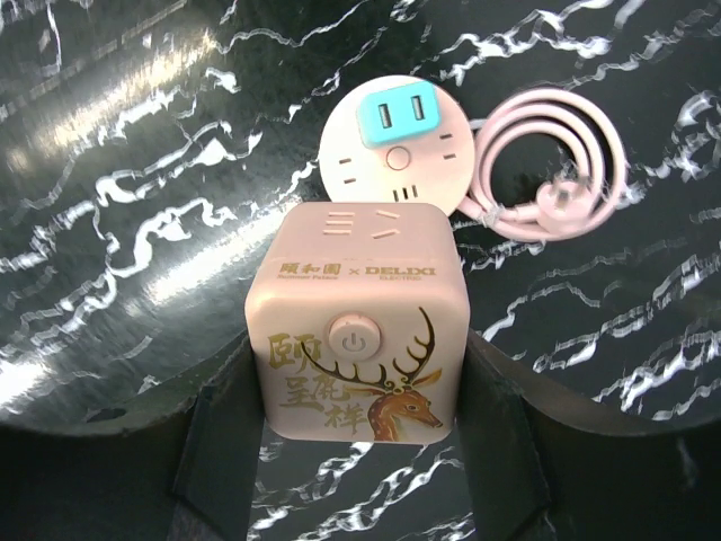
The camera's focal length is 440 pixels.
Looking through the camera, point (139, 195) is about 30.6 cm away.
The estimated distance from point (60, 60) to point (294, 363) is 29.7 cm.
From the lens, point (294, 363) is about 11.5 cm away.
Point (279, 285) sits 10.7 cm from the camera.
The camera depth at point (384, 306) is 10.5 cm.
